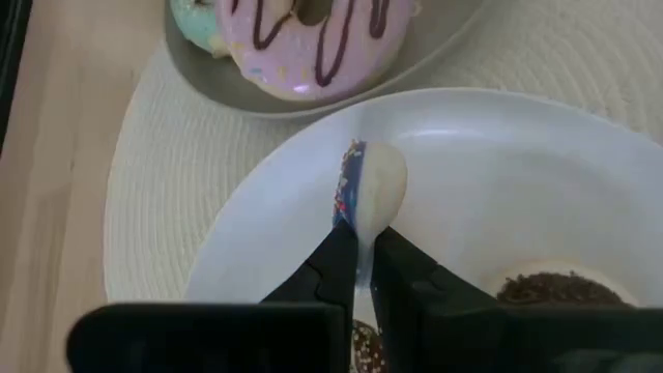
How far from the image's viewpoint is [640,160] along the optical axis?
0.099m

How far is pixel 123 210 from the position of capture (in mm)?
200

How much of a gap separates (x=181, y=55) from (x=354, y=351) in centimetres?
17.0

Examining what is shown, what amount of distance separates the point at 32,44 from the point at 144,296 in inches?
10.97

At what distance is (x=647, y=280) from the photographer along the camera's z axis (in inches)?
3.91

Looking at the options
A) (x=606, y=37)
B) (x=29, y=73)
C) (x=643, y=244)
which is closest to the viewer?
(x=643, y=244)

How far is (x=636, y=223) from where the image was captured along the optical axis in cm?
10.2

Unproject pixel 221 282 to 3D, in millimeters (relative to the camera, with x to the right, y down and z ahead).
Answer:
(-47, 42, 143)

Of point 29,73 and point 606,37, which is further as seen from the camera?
point 29,73

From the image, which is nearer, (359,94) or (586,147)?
(586,147)

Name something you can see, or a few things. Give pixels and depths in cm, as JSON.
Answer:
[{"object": "green donut", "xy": [192, 21], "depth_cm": 17.2}, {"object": "white plate", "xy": [487, 177], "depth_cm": 12.7}, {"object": "purple mini donut", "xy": [365, 187], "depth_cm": 9.6}, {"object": "pink donut", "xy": [310, 41], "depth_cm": 13.5}, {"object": "brown sprinkled mini", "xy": [544, 290], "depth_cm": 9.9}]

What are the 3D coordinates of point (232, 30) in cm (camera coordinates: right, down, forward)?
(-4.0, -6.3, 13.8)

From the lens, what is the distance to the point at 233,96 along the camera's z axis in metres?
0.165

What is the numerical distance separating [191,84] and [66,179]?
13.6cm

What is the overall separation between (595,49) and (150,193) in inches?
8.89

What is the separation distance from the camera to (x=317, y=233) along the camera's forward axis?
0.146 meters

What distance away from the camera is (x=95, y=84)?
0.248 meters

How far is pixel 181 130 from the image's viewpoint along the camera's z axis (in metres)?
0.200
